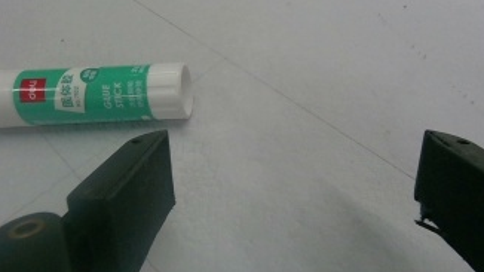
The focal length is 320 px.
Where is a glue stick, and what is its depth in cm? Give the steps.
Position in the image: (104, 94)
Endpoints: (71, 69), (73, 122)
Span in pixels = √((73 - 71)² + (122 - 69)²) = 53 px
True span ≈ 2.3 cm
Depth = focal length · true span / span in pixels = 320 · 2.3 / 53 = 13.9 cm
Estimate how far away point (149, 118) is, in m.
0.142
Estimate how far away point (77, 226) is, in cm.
6.3
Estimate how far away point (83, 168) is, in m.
0.139
